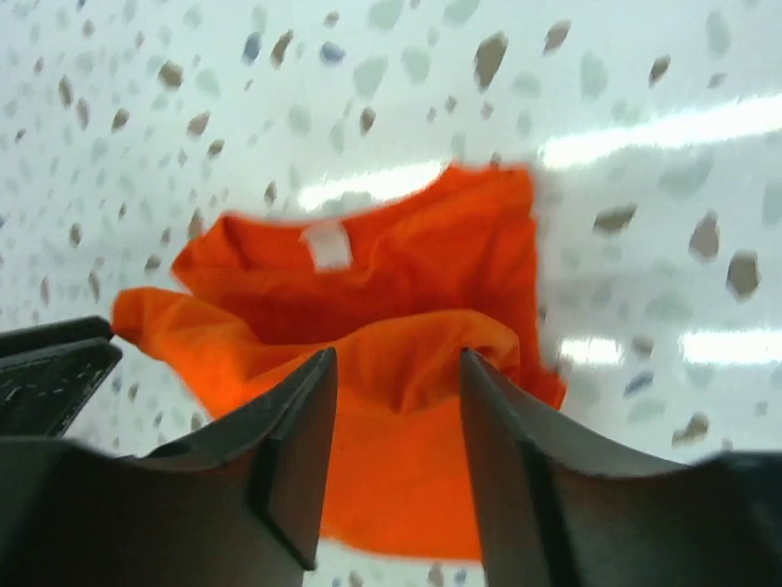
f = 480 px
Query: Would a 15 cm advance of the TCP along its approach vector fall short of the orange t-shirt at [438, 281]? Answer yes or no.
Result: no
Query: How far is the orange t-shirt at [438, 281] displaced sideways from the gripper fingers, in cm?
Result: 2.1 cm right
